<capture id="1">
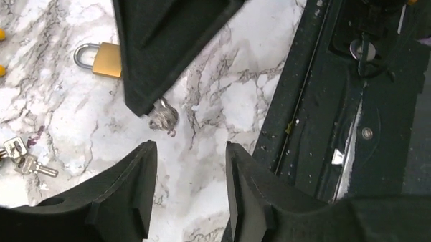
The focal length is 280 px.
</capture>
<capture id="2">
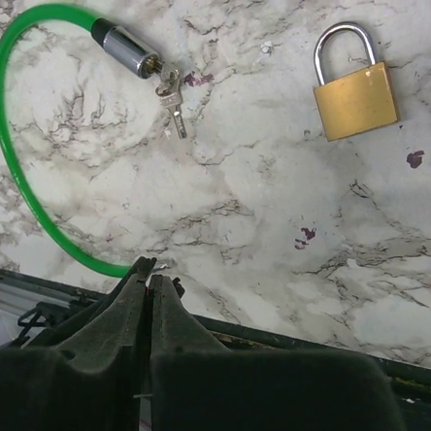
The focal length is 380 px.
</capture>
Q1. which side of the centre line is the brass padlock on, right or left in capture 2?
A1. right

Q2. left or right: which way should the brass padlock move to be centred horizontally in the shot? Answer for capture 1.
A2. right

